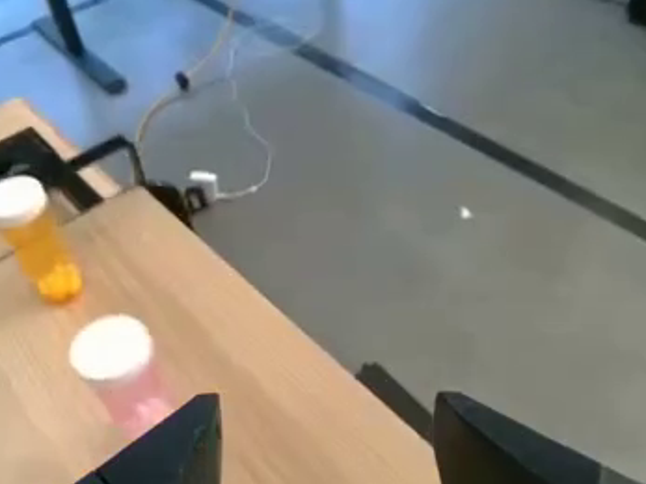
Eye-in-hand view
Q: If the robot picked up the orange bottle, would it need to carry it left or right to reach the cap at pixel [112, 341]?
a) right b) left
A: a)
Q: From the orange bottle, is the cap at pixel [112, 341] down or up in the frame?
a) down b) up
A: a)
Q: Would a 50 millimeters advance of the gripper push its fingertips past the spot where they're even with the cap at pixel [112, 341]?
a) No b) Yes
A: a)
